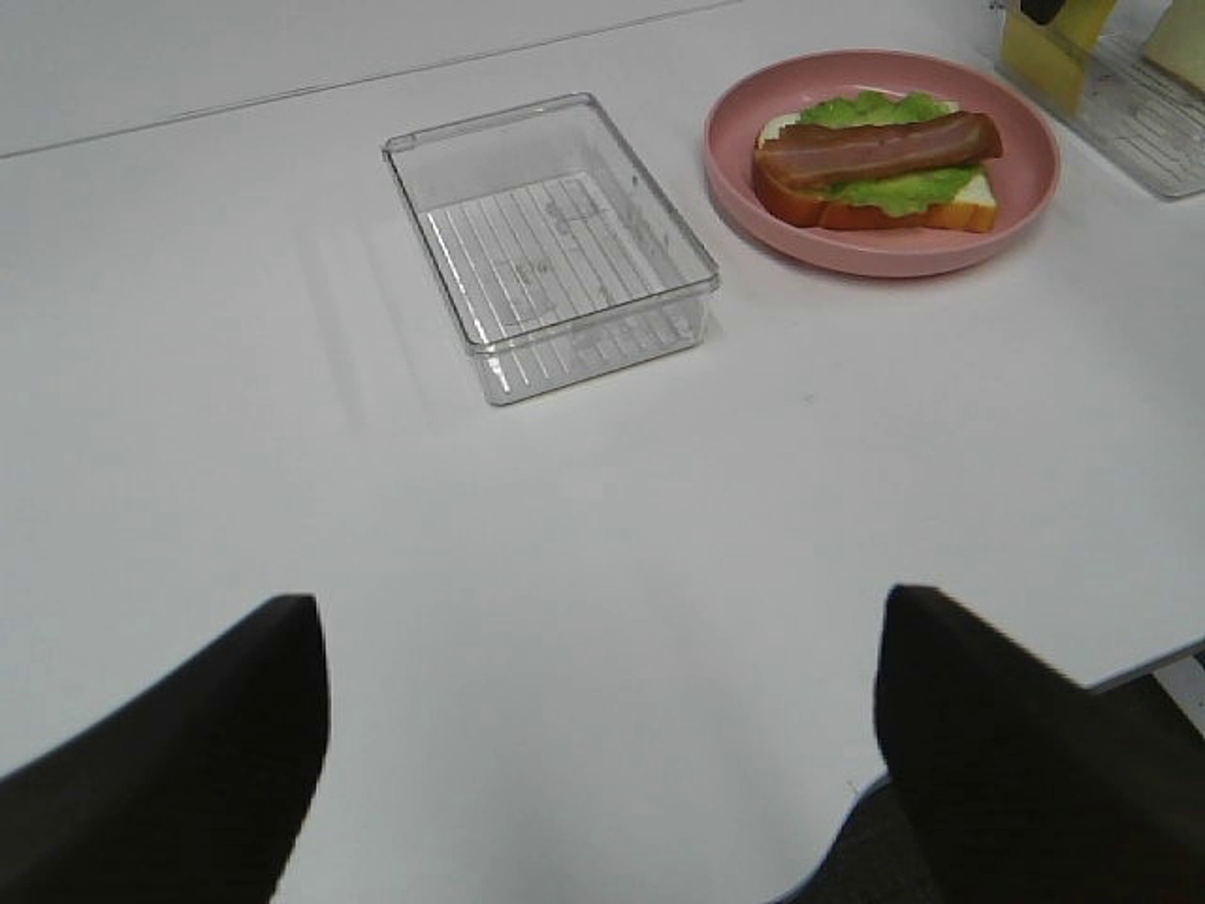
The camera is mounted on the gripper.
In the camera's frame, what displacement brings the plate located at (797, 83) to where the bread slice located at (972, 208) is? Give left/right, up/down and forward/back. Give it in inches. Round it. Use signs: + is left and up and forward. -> [-3, -4, -4]
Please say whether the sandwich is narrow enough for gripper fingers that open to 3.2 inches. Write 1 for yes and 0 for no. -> 0
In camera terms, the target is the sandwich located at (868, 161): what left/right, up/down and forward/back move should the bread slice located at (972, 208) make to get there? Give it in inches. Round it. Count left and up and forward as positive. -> [2, 1, 0]
